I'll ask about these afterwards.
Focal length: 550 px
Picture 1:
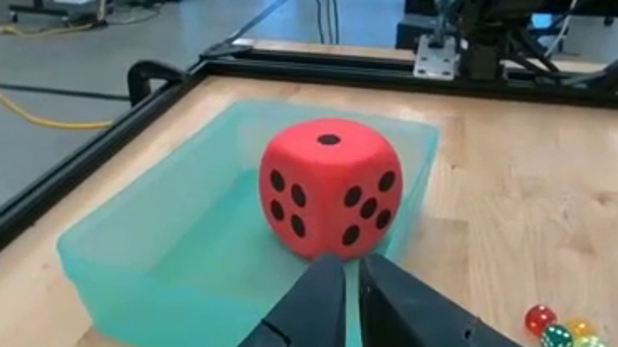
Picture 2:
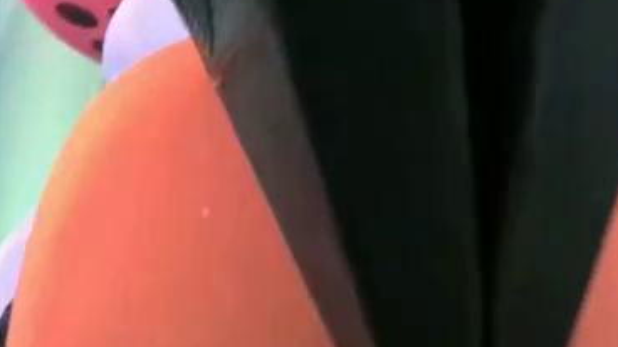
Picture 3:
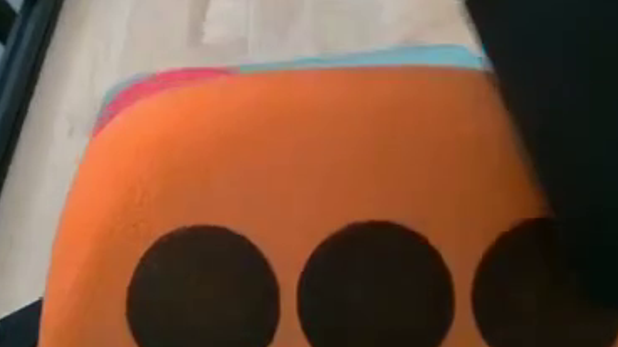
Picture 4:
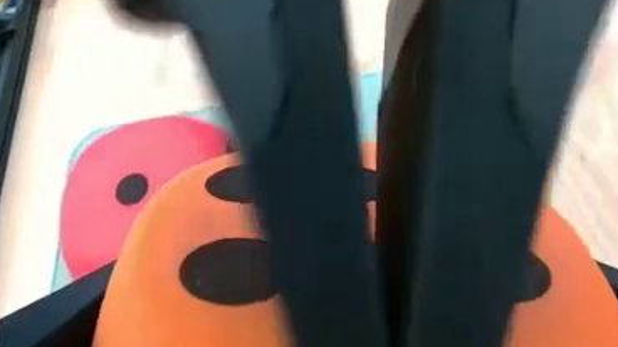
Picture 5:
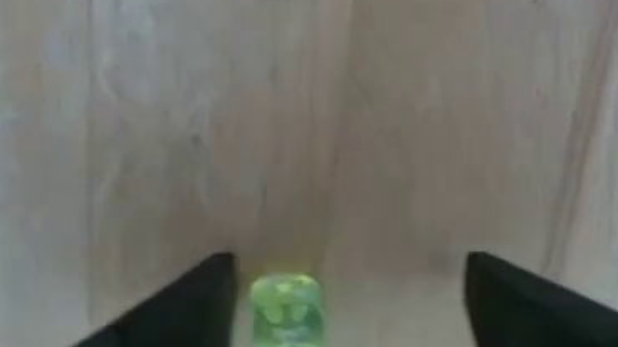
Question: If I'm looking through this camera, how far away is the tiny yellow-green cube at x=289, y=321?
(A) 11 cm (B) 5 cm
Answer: (A) 11 cm

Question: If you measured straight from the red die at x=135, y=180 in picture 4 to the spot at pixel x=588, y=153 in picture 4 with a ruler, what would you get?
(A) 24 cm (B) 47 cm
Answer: (A) 24 cm

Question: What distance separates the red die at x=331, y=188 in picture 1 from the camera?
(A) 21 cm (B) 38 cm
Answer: (B) 38 cm

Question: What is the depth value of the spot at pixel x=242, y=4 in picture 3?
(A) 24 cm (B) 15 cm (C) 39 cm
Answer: (C) 39 cm

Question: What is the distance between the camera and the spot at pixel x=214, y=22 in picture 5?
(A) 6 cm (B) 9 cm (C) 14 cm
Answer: (B) 9 cm

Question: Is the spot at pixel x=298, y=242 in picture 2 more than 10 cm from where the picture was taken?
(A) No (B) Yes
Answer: (A) No

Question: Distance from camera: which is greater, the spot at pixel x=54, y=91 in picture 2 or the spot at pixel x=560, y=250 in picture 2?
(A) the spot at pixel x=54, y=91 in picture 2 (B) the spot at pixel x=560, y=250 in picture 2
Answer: (A) the spot at pixel x=54, y=91 in picture 2

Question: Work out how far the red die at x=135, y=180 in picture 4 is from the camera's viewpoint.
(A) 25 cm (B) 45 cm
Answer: (A) 25 cm

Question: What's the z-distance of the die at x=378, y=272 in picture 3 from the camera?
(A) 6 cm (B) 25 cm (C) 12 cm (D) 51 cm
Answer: (A) 6 cm

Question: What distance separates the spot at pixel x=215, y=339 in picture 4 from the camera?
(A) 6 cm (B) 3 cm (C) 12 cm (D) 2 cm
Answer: (A) 6 cm

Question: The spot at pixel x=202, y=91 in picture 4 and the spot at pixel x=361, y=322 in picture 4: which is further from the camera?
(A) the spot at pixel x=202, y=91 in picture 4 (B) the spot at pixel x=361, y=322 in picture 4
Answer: (A) the spot at pixel x=202, y=91 in picture 4

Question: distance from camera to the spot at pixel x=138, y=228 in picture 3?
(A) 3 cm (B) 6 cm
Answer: (B) 6 cm

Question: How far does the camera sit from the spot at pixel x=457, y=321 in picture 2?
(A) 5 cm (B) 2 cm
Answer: (A) 5 cm

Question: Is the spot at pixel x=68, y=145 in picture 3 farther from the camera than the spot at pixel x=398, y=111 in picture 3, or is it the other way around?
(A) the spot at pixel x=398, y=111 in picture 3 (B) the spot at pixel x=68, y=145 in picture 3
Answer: (B) the spot at pixel x=68, y=145 in picture 3

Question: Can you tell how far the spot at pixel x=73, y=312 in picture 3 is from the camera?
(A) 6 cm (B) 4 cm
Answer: (A) 6 cm

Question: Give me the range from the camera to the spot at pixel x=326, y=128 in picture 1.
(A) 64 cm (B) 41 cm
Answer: (B) 41 cm

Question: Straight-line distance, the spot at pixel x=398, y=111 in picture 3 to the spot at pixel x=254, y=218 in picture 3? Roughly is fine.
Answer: 2 cm

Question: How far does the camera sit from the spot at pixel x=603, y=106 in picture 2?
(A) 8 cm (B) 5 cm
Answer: (B) 5 cm

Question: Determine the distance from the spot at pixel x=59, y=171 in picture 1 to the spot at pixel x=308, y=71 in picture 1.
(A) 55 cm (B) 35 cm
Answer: (B) 35 cm

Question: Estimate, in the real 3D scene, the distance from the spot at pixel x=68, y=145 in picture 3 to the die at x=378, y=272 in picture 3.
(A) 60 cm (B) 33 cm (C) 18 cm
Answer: (B) 33 cm

